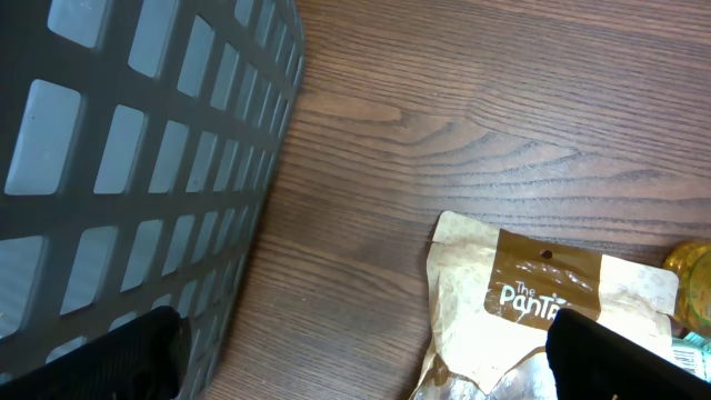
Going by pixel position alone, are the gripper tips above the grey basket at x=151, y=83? No
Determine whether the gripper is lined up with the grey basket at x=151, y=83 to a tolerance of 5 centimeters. No
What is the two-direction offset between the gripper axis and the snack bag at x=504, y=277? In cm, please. Right: 9.9 centimeters, down: 7.9 centimeters
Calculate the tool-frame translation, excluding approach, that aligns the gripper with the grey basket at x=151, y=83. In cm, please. Left: 6.4 centimeters, up: 5.6 centimeters
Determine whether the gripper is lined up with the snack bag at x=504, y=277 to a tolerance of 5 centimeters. No
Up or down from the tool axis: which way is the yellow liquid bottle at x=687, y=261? Down
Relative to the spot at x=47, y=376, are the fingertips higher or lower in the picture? Higher
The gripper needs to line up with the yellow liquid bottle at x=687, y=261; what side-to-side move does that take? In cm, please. Right: 21.4 centimeters
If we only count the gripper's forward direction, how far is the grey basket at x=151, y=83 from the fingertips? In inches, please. 1.9 inches
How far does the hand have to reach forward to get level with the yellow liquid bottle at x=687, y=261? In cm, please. 12.0 centimeters
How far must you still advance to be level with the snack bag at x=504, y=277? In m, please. 0.123 meters
